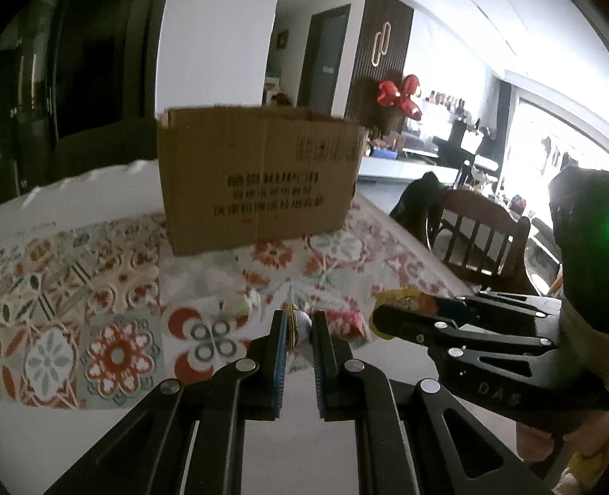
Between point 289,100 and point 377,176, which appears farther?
point 289,100

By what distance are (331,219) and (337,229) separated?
0.97 inches

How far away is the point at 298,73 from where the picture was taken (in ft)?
9.53

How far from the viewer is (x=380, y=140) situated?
93.36 inches

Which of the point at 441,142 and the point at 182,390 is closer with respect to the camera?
the point at 182,390

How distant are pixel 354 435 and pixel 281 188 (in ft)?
0.81

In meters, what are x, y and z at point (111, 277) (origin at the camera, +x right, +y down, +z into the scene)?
(-0.218, 0.032, 0.216)

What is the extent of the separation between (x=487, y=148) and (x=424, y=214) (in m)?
4.07

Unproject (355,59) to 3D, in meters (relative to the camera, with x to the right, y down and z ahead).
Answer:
(0.509, -1.854, 1.893)

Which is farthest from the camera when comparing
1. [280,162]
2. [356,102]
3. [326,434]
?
[356,102]

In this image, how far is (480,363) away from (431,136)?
3.55 metres

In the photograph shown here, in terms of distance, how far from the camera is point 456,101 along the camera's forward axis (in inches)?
100.91

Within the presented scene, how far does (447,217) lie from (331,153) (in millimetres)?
1969

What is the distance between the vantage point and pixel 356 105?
7.311 ft

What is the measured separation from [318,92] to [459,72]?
2092mm

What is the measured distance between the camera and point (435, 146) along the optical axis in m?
2.95

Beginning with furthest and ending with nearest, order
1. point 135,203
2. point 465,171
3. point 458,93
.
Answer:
point 465,171, point 458,93, point 135,203

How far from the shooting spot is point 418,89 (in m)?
2.24

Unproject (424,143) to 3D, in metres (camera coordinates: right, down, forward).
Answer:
(1.602, -1.389, 2.826)

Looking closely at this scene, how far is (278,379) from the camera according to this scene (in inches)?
2.74

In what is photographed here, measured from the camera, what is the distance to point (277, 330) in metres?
0.09

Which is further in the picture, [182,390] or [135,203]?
[135,203]

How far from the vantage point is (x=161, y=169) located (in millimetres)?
194
